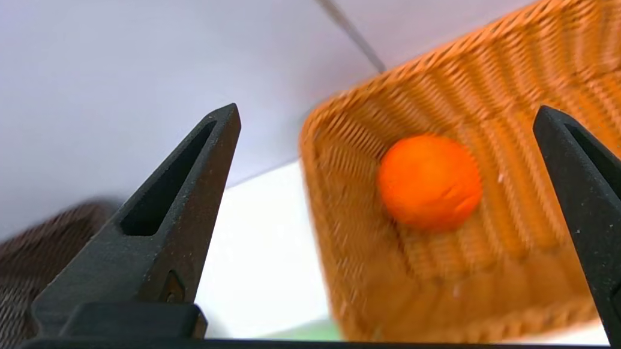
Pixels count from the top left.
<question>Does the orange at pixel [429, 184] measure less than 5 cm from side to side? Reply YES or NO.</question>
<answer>NO.</answer>
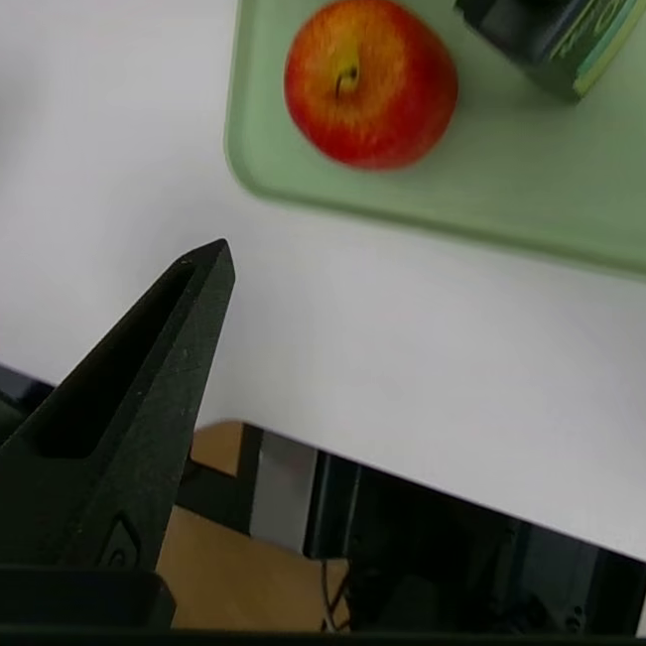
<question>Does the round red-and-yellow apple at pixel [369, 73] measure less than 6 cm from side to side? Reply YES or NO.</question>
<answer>NO.</answer>
